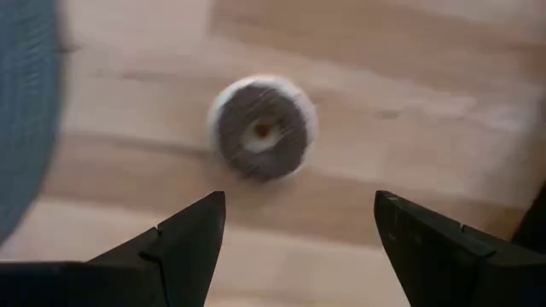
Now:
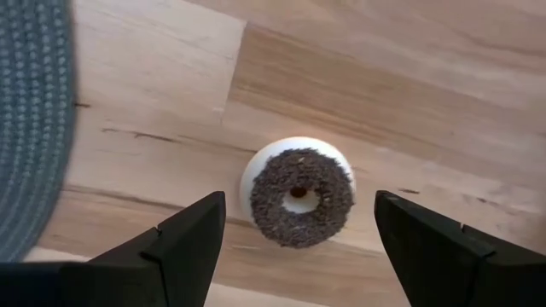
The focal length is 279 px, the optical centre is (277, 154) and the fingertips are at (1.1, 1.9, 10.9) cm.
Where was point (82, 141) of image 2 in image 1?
[73, 85]
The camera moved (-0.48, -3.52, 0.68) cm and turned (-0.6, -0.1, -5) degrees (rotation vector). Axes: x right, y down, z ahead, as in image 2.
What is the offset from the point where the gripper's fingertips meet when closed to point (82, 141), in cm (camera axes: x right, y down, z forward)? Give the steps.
Match in image 1: (73, 85)
Lens distortion: small
With the camera's turn undone = (73, 85) rotated by (0.6, 0.1, 5) degrees = (80, 64)
Disparity in y = 64 - 141 = -77 px
Pixels from centre = 64 - 154 = -90 px
Depth = (focal length * move down - pixels from centre * move ahead) / disparity = (279 * (-3.52) - (-90) * 0.68) / (-77) = (-982.08 - (-61.2)) / (-77) = -920.88 / (-77) = 12.0 cm
Right of the camera = (x - centre x) * depth / focal length = (82 - 277) * 12.0 / 279 = -8.4 cm
Down from the camera = (y - centre y) * depth / focal length = (141 - 154) * 12.0 / 279 = -0.6 cm
From the fingertips = (right, down, depth) - fingertips = (-8.4, -0.6, 12.0) - (1.1, 1.9, 10.9) = (-9.5, -2.5, 1.1) cm
Between the fingers? no
